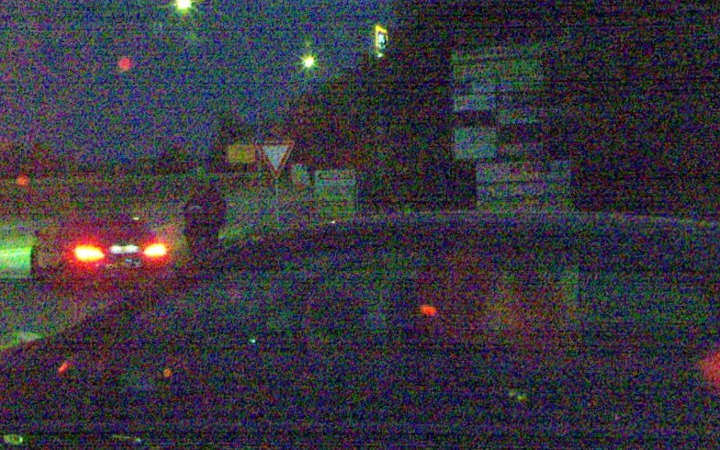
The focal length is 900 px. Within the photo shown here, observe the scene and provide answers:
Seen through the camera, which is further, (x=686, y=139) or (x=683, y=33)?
(x=686, y=139)

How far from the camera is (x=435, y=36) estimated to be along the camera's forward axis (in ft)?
87.5

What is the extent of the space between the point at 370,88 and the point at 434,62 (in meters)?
1.97

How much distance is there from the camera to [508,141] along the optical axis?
27.5 m

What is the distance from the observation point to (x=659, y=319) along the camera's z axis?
2591 mm

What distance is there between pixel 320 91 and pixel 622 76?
33956 millimetres

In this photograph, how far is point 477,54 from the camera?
26121mm

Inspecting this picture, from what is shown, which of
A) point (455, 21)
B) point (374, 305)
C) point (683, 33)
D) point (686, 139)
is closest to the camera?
point (374, 305)

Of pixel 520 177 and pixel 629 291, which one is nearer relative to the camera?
pixel 629 291

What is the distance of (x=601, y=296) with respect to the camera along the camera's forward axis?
2.37 meters

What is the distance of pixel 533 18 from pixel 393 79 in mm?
4099

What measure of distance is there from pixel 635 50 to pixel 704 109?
11.2 ft

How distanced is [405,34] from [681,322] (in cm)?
2470

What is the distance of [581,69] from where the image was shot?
2230 centimetres

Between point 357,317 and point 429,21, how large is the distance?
25.2 m

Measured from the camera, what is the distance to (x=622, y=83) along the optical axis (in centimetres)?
2162

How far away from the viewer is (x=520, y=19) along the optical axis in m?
25.7

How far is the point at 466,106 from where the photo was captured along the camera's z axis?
2634cm

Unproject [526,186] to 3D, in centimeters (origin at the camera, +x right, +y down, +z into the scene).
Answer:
(442, -103, 2586)

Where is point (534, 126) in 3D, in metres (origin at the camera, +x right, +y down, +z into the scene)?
(4.89, -2.78, 27.43)

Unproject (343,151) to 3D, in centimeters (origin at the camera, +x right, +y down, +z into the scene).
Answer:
(-117, -426, 5490)

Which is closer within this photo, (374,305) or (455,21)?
(374,305)

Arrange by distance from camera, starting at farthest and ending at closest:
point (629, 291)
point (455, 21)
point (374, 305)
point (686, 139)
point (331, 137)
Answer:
point (331, 137), point (455, 21), point (686, 139), point (374, 305), point (629, 291)
